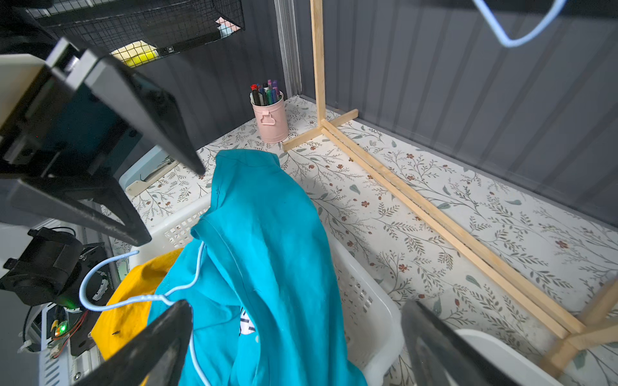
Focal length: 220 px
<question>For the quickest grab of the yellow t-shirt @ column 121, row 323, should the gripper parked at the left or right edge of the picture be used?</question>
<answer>left</answer>
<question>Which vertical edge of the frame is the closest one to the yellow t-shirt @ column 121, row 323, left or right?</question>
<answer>left</answer>
